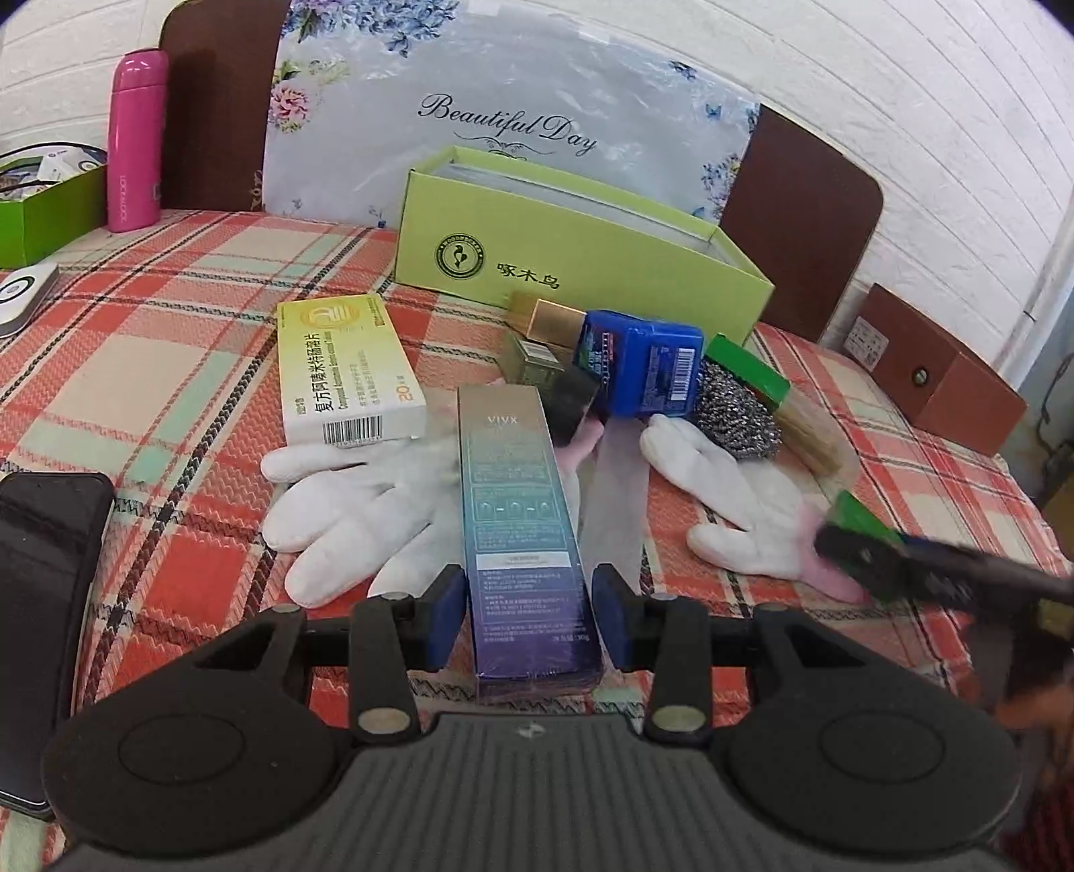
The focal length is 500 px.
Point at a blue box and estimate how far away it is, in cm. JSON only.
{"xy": [531, 616], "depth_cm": 12.7}
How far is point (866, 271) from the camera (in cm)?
52.9
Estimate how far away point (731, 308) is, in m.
0.347
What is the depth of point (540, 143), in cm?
41.5
